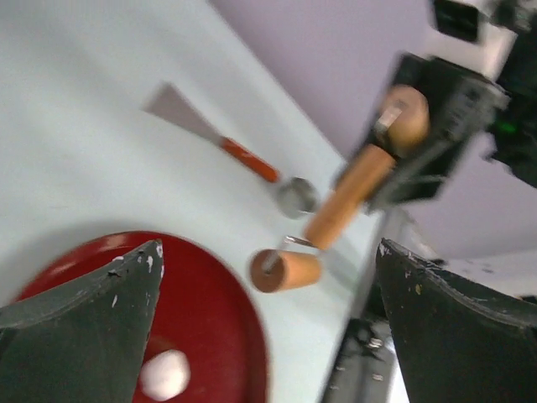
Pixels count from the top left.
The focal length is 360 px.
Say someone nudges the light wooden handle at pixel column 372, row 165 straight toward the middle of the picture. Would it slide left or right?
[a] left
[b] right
[a]
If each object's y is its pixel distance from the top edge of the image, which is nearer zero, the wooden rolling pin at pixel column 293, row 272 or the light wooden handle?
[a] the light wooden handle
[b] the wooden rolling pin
[a]
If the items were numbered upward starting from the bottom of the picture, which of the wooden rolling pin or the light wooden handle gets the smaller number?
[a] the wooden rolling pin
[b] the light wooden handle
[a]
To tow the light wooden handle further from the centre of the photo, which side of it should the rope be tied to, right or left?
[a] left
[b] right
[b]
